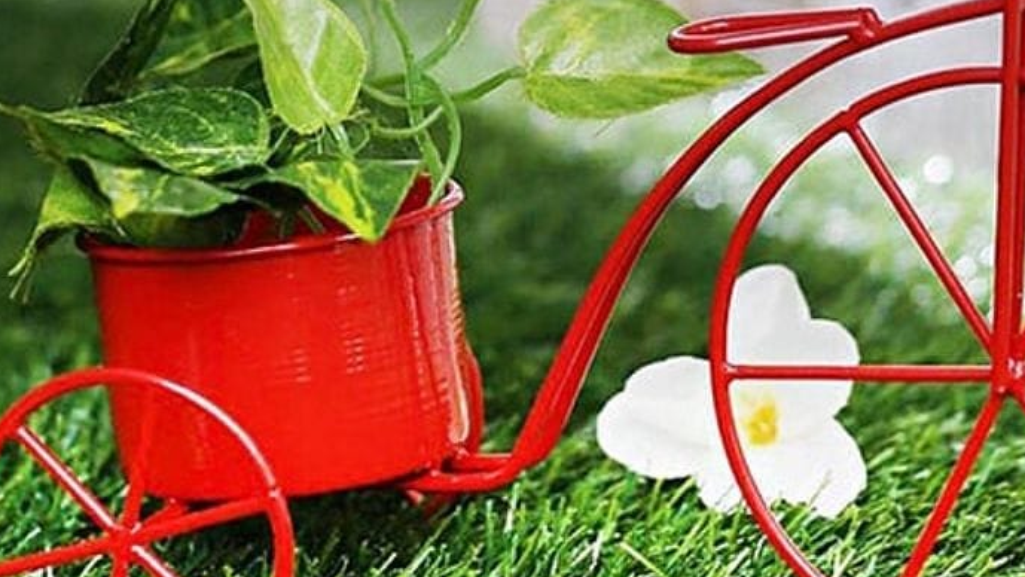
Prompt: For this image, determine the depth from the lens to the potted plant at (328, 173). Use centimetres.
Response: Roughly 81 centimetres from the viewpoint.

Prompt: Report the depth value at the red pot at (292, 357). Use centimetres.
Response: Looks like 83 centimetres.

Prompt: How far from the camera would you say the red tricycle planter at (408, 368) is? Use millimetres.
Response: It's 839 millimetres away.

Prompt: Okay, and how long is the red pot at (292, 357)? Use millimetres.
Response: Around 76 millimetres, longest side.

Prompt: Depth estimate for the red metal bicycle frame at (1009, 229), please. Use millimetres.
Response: I'd say 813 millimetres.

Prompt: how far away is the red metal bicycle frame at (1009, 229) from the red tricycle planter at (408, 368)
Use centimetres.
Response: It's about 13 centimetres.

